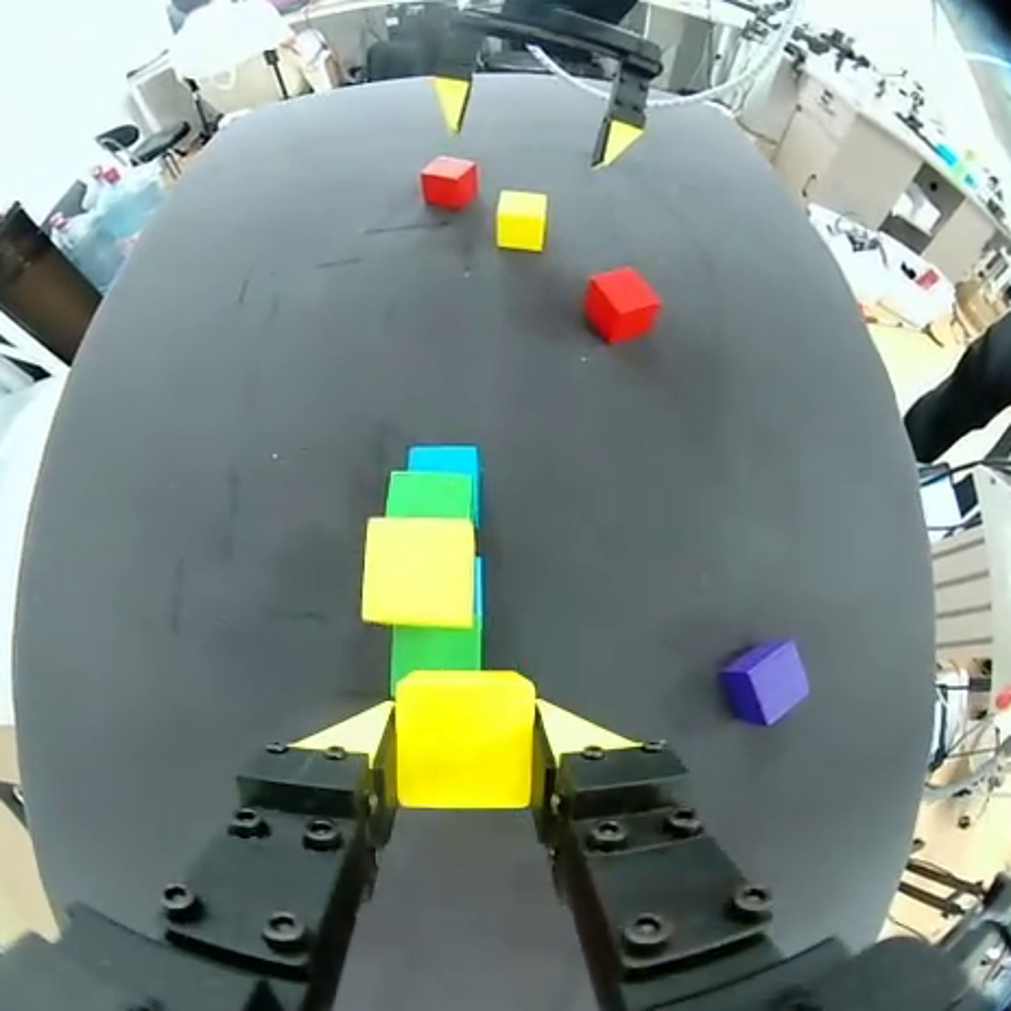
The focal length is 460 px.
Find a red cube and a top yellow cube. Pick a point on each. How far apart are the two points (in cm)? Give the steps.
Red cube: pixel (623, 304), depth ≈ 21.7 cm
Top yellow cube: pixel (420, 557), depth ≈ 13.1 cm
Gap in the image plane ≈ 16.5 cm
Depth gap = 21.7 - 13.1 = 8.6 cm
Distance = √(gap in the image plane² + depth gap²) = √(16.5² + 8.6²) = 18.6 cm
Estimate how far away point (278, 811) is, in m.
0.068
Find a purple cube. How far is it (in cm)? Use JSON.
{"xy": [763, 682], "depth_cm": 16.8}
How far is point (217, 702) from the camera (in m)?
0.208
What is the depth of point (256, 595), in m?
0.220
